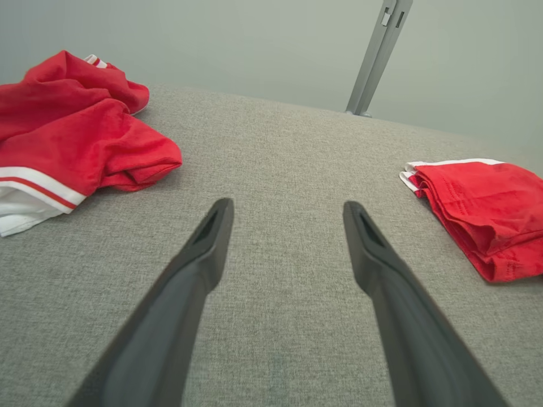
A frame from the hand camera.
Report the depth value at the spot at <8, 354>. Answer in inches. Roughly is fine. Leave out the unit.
6

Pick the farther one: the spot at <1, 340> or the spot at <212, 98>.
spot at <212, 98>

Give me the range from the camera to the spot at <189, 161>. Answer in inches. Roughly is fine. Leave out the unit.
10

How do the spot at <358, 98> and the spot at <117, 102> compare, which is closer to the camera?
spot at <117, 102>

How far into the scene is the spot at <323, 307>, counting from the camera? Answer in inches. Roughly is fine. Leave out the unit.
7

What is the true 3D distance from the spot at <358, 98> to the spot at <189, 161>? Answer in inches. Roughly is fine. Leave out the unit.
24

